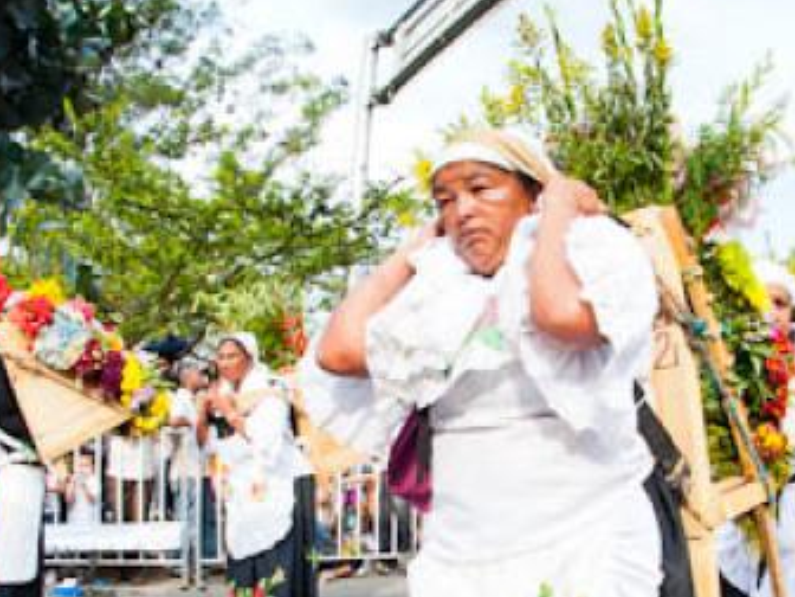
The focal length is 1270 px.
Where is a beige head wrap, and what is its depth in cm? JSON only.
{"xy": [495, 152], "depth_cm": 231.3}
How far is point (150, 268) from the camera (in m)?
2.258
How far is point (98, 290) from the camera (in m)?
2.294
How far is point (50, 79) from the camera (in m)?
2.331
